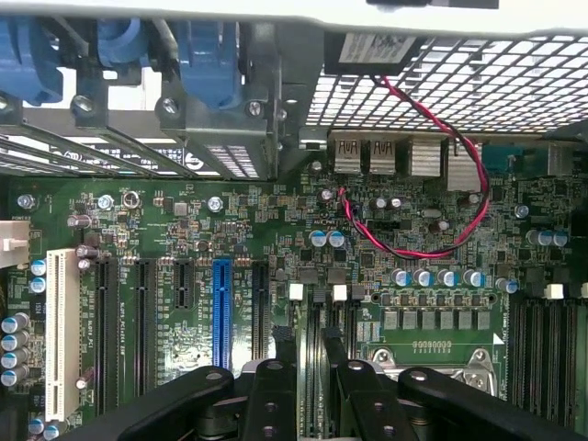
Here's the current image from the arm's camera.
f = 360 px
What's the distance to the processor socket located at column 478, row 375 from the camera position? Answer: 0.199 m.
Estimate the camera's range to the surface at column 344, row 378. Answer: 0.099 m.
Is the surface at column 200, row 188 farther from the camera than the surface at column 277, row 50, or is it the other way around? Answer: That's the surface at column 200, row 188.
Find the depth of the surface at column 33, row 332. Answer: Roughly 0.192 m.
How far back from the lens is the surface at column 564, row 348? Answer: Roughly 0.204 m from the viewpoint.
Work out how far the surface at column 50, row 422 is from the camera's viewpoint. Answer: That's 0.188 m.
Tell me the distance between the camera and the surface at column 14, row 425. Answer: It's roughly 0.181 m from the lens.
